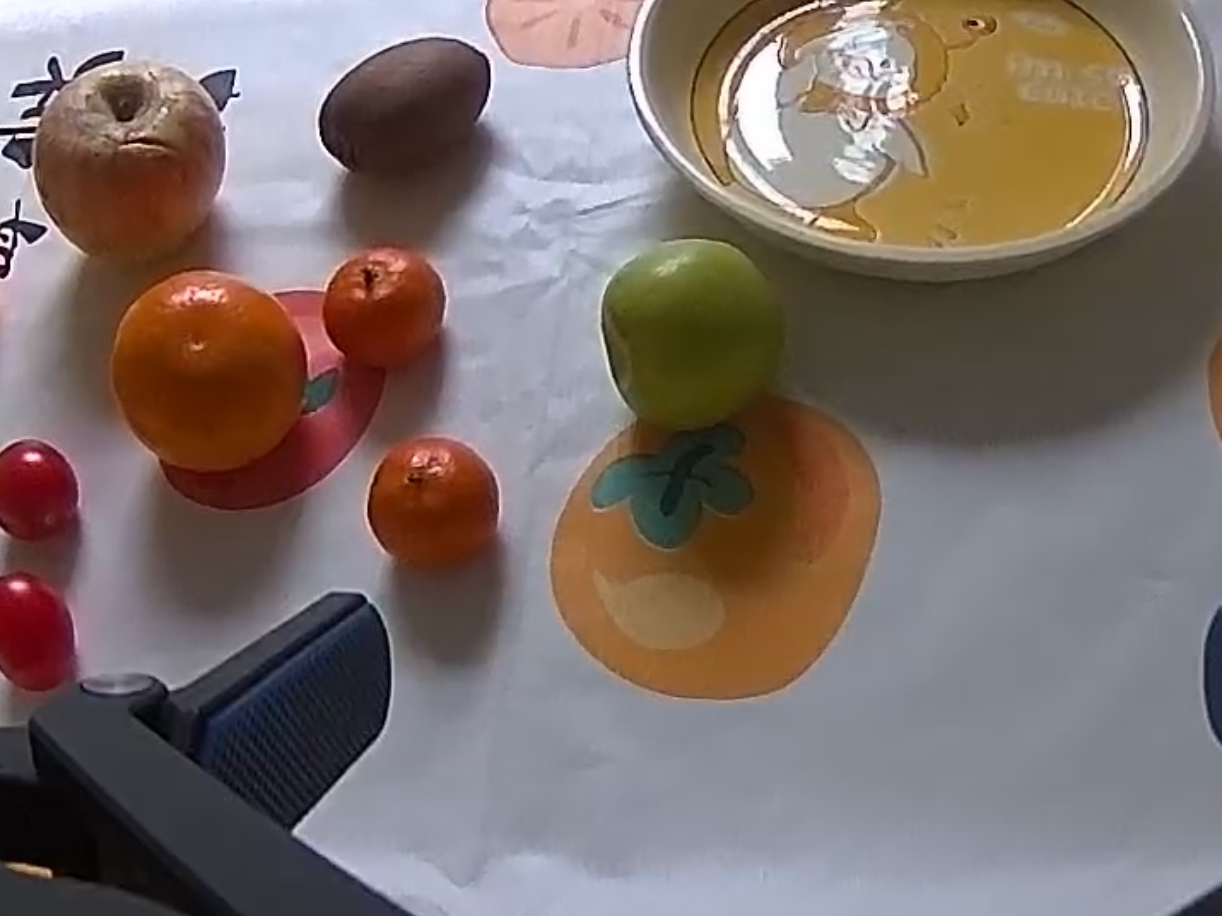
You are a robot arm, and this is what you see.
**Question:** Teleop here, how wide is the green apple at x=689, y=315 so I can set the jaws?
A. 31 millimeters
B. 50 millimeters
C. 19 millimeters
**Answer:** B. 50 millimeters

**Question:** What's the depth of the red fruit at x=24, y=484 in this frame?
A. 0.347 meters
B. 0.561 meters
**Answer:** A. 0.347 meters

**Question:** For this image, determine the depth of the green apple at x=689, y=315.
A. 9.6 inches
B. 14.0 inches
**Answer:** B. 14.0 inches

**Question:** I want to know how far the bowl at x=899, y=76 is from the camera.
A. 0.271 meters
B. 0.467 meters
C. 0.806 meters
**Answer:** B. 0.467 meters

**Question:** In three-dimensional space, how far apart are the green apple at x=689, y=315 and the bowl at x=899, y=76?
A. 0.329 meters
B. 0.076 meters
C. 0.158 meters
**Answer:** C. 0.158 meters

